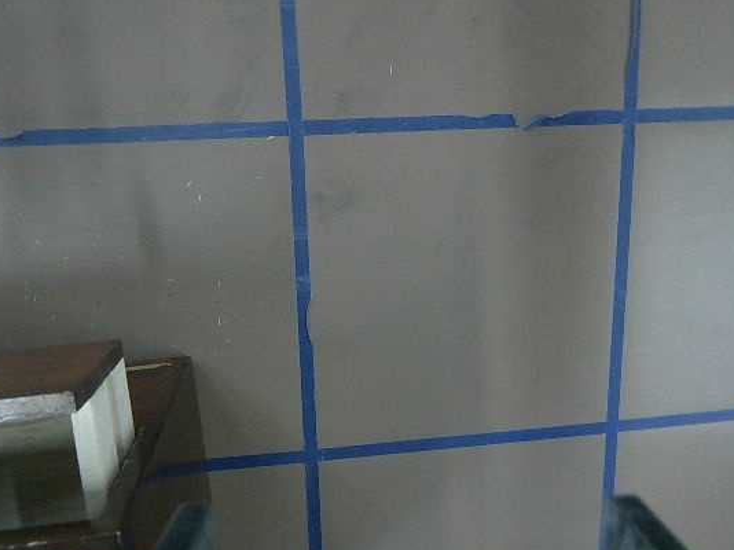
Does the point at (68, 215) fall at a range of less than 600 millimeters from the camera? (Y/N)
Y
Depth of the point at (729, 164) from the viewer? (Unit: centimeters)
Depth: 47.8 centimeters.
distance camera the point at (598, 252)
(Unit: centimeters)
Somewhere near 47.7 centimeters.
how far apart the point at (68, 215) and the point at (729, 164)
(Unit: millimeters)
About 472 millimeters, straight-line.
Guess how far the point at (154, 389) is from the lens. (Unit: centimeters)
The point at (154, 389) sits about 39.4 centimeters away.
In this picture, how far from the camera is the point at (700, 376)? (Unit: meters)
It's 0.511 meters away.
